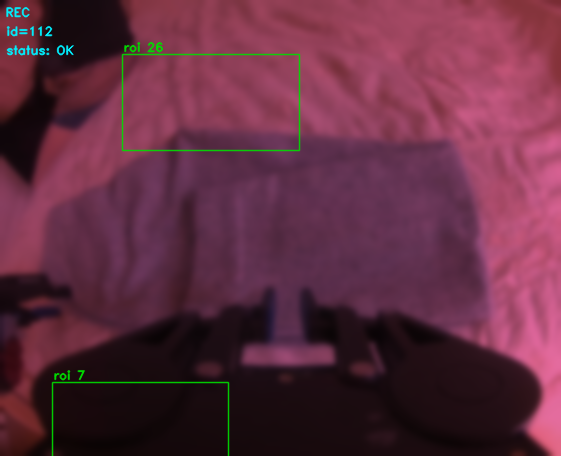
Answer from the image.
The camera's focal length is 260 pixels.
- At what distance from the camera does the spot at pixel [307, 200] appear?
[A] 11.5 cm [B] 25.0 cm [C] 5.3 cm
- B
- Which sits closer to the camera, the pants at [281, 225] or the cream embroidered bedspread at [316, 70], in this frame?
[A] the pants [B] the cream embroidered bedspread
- A
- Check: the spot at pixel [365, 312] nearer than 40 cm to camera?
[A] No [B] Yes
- B
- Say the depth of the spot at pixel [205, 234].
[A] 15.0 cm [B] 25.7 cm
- B
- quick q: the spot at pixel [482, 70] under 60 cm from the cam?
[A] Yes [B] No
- A
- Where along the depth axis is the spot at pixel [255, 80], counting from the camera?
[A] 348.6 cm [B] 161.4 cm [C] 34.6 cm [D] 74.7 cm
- C
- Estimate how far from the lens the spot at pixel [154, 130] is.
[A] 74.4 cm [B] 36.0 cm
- B
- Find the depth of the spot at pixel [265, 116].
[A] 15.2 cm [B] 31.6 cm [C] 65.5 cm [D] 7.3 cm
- B
